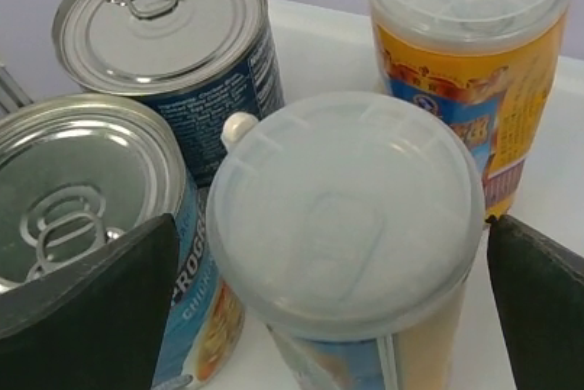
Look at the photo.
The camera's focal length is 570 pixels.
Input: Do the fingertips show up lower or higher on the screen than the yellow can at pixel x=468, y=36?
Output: Lower
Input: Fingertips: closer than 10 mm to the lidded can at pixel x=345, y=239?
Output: No
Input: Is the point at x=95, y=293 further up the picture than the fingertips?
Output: No
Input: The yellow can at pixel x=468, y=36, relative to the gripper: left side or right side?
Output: Right
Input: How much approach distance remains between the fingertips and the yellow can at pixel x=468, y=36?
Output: About 2 in
